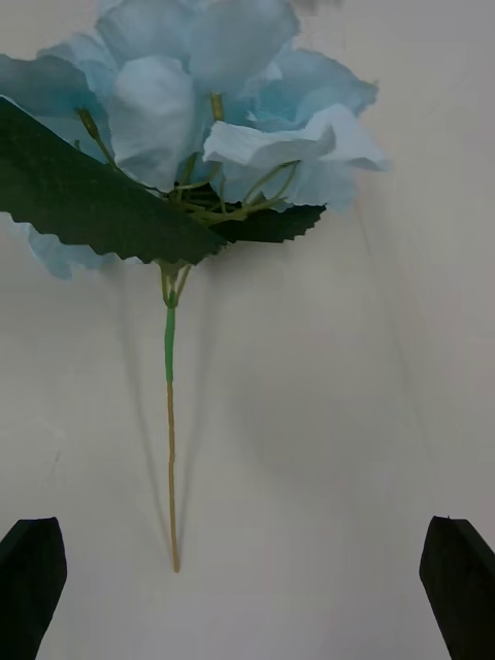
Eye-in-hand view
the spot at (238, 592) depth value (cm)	26.3
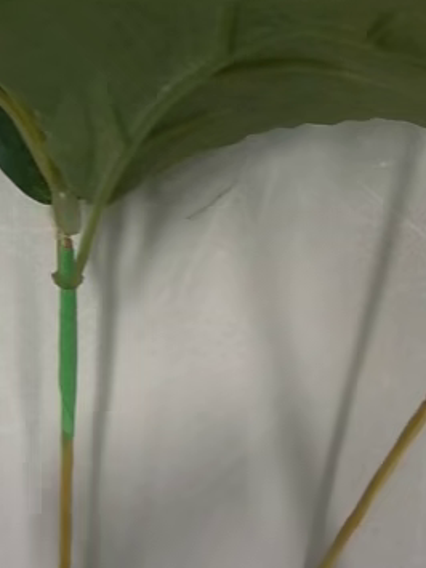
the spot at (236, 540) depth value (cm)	16.0
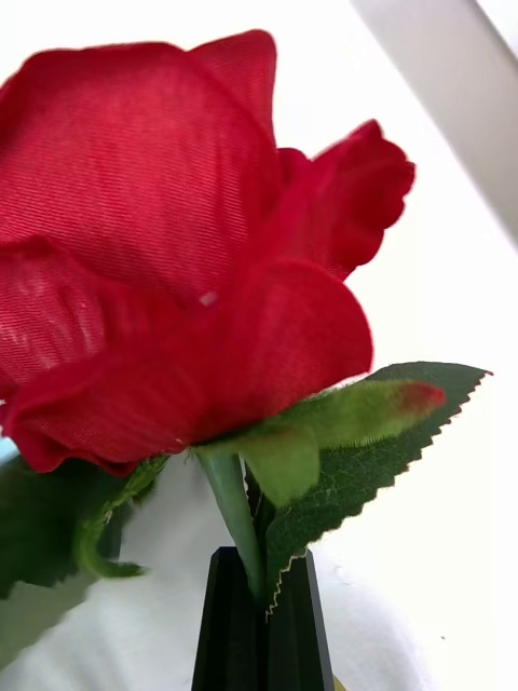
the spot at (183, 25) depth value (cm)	11.9
